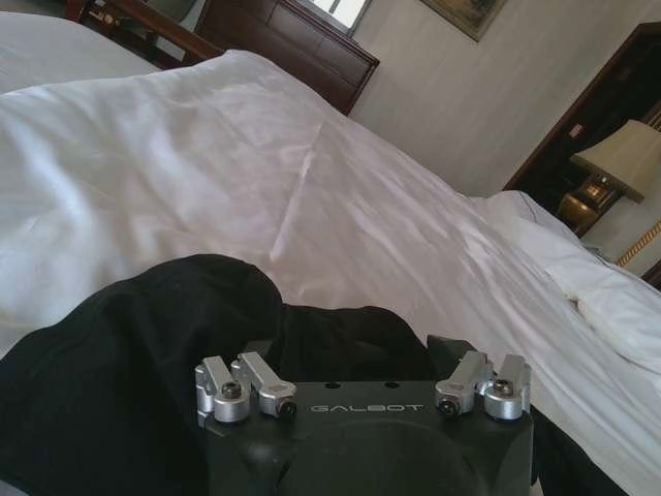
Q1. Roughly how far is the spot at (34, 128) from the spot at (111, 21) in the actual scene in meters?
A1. 2.563

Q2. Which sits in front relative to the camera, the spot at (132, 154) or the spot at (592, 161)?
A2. spot at (132, 154)

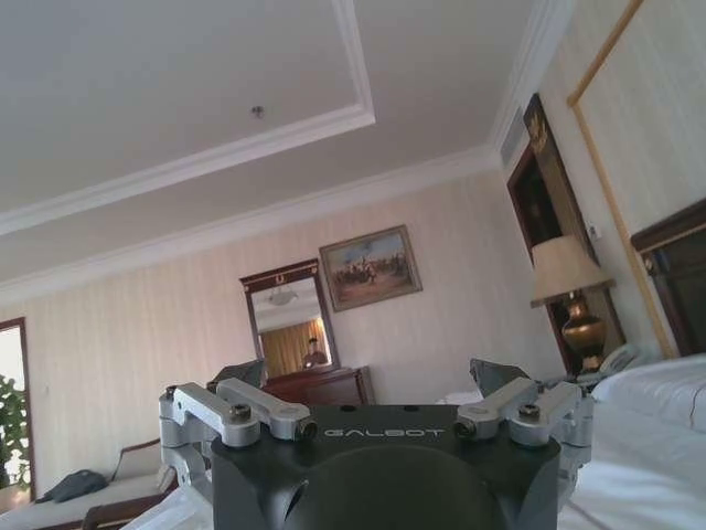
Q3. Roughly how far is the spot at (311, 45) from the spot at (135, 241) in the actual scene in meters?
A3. 2.650

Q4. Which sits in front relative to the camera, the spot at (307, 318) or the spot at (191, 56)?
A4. spot at (191, 56)

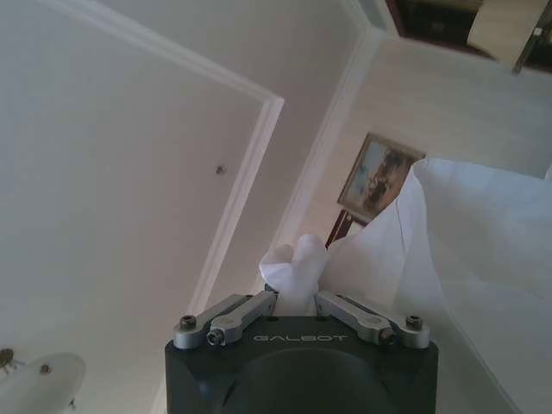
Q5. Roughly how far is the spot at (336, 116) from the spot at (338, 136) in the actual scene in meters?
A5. 0.154

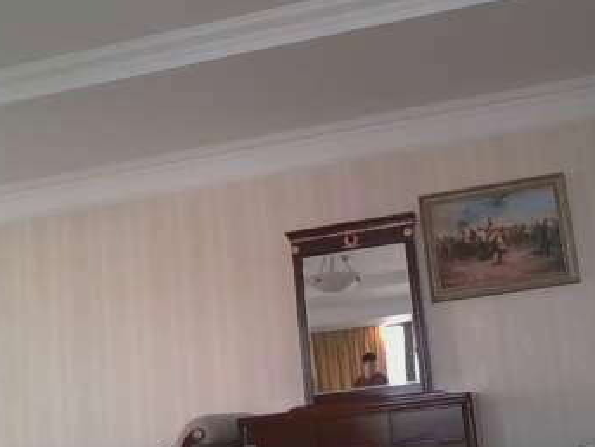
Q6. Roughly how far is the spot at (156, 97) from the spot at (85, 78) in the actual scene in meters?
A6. 0.336

